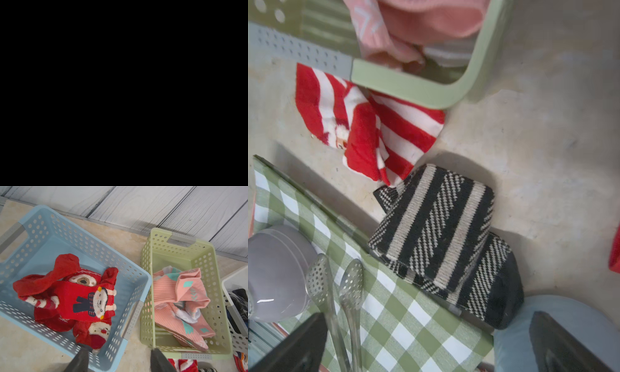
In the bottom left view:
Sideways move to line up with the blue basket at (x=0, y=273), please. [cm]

left 23.6 cm

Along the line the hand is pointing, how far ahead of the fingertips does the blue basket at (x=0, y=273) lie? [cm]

16.6 cm

